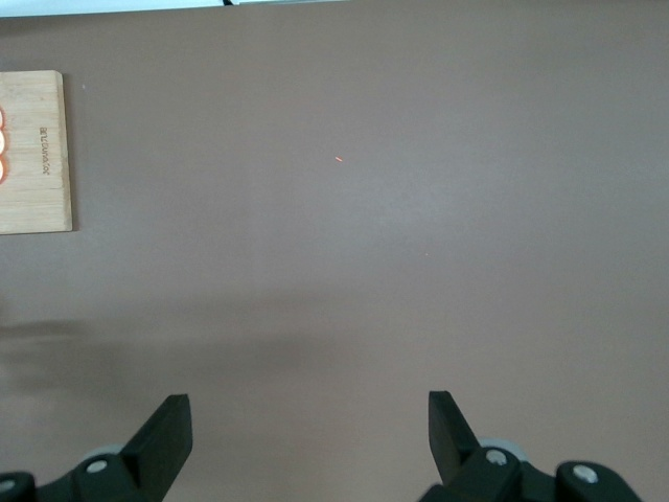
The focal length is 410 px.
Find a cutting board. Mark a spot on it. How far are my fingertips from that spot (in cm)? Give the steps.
Where the fingertips would meet: at (310, 400), depth ≈ 16.4 cm
Cutting board: at (36, 204), depth ≈ 59.9 cm
Ahead = object depth - fingertip depth = 59.9 - 16.4 = 43.5 cm
Right of the fingertips ≈ -44.0 cm
Down from the fingertips ≈ -13.2 cm
Straight-line distance = √(ahead² + right² + down²) = √(43.5² + (-44.0)² + (-13.2)²) = 63.3 cm
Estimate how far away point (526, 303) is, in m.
0.619
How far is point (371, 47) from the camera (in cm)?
60.8
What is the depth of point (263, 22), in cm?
60.8
